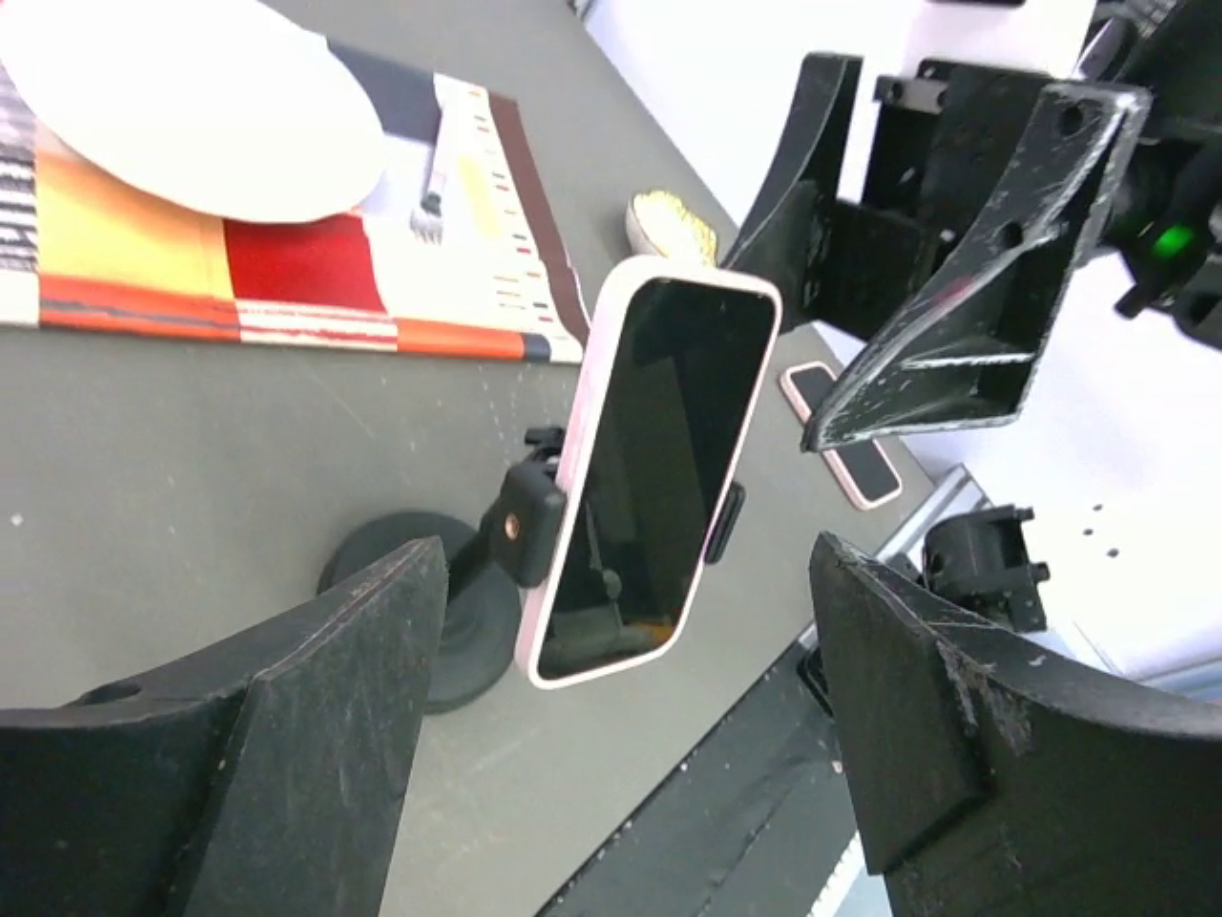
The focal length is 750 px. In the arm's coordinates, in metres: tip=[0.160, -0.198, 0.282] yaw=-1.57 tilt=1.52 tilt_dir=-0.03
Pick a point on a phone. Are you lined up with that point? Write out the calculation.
Phone: at (680, 333)
Spot straight below the gripper: (315, 806)
Offset right in the image ≈ 0.029 m
Offset up in the image ≈ 0.094 m
Image right, in the arm's axes = (cos(yaw), sin(yaw)) = (cos(-1.57), sin(-1.57)) = (0.001, -1.000)
Image up, in the arm's axes = (-sin(yaw), cos(yaw)) = (1.000, 0.001)
Move = offset right * image right + offset up * image up = 0.029 * (0.001, -1.000) + 0.094 * (1.000, 0.001) = (0.094, -0.029) m
Target = tip + move = (0.160, -0.198) + (0.094, -0.029) = (0.254, -0.227) m
Distance to move = sqrt(0.094^2 + (-0.029)^2) = 0.098 m
Lined up (within 0.02 m)? 0.098 >= 0.02, so no
